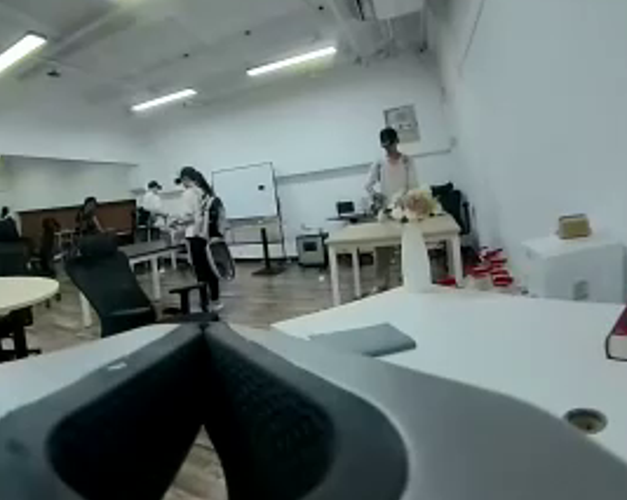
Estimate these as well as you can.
Of the two, the spot at column 484, row 278 and the spot at column 219, row 41, the one nearest the camera is the spot at column 484, row 278.
In this image, the depth of the spot at column 386, row 315 is roughly 113 cm.
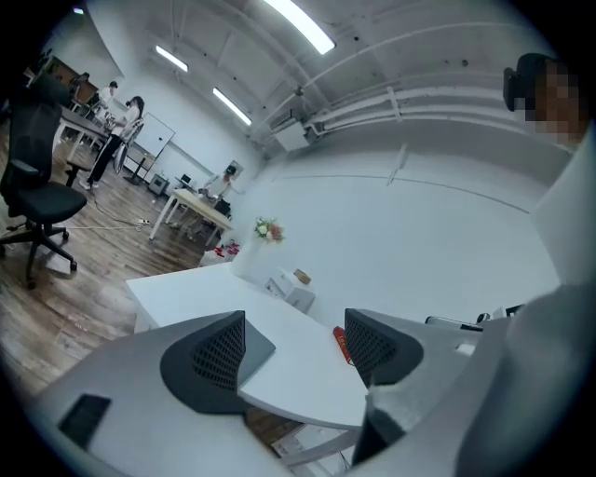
Of the two, the spot at column 290, row 133 and the spot at column 334, row 262, the one nearest the camera is the spot at column 334, row 262.
In this image, the depth of the spot at column 200, row 257 is roughly 228 cm.
